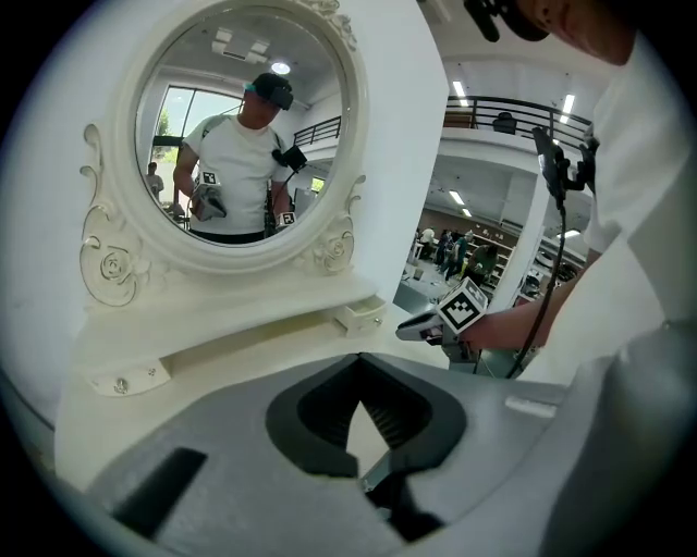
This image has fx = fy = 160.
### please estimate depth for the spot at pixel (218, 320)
242 mm

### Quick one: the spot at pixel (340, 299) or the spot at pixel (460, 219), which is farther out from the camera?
the spot at pixel (460, 219)

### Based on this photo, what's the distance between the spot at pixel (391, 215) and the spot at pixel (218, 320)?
701 mm

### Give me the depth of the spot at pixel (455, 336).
267 mm

